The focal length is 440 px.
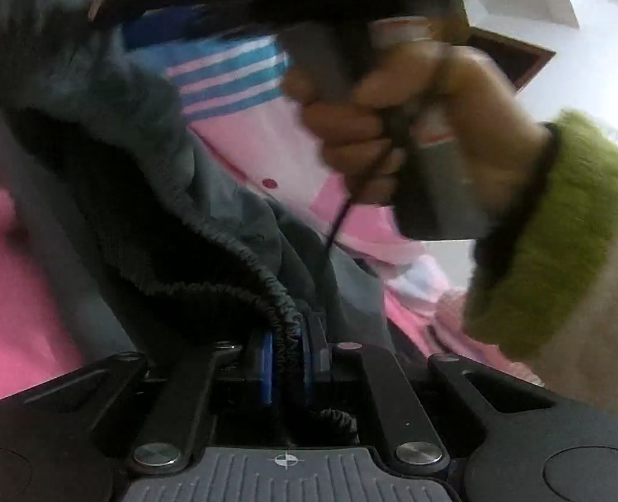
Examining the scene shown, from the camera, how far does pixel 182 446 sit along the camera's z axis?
63 millimetres

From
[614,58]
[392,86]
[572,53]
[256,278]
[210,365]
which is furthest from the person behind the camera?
[572,53]

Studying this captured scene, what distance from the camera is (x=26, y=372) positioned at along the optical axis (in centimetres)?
10.4

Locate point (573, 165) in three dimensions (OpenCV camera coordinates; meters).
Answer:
(0.119, -0.036, 0.171)

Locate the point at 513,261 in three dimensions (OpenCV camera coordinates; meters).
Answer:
(0.093, 0.006, 0.188)

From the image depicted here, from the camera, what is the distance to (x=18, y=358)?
10.4cm

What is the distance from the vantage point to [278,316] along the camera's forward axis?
118mm

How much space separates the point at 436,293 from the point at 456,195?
806 millimetres

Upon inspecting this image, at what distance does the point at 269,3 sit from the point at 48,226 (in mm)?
118

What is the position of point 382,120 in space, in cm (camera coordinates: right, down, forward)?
(2.9, -5.1, 16.9)

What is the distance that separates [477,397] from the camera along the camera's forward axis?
0.08 m

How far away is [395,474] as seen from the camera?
0.06 metres

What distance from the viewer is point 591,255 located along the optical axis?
171mm

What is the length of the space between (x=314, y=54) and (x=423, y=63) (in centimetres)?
4.5

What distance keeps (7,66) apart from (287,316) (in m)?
0.17

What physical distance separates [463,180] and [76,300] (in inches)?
6.11

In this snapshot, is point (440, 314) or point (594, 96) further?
point (594, 96)

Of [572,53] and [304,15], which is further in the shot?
[572,53]

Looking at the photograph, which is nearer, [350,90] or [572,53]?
[350,90]

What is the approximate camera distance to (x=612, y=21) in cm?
186.8

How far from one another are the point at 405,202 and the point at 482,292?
0.06 m

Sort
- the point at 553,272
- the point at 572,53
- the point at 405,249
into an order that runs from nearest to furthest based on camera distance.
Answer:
1. the point at 553,272
2. the point at 405,249
3. the point at 572,53

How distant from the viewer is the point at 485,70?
0.16 meters
